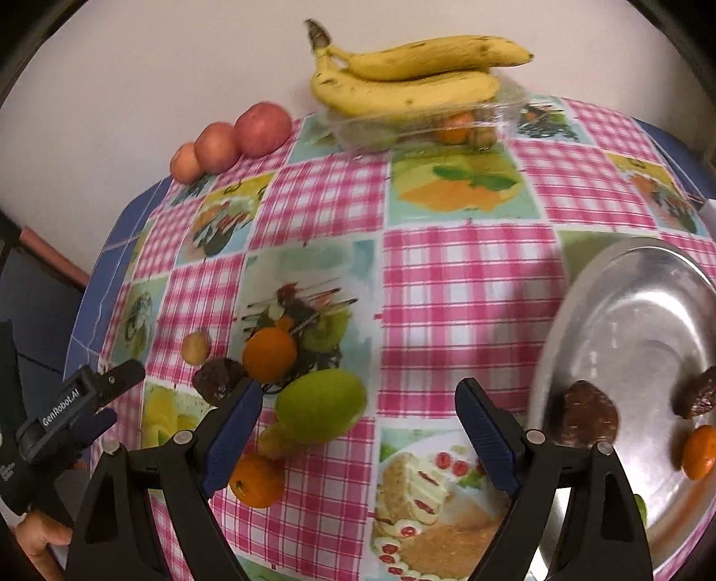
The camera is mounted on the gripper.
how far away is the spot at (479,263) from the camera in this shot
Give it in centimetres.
16.1
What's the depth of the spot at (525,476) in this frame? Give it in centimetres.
5.3
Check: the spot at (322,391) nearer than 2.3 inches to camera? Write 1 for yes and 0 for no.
0
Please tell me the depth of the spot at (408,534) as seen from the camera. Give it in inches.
4.5
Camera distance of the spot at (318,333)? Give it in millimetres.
181
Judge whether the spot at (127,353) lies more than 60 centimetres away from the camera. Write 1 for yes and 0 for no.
0
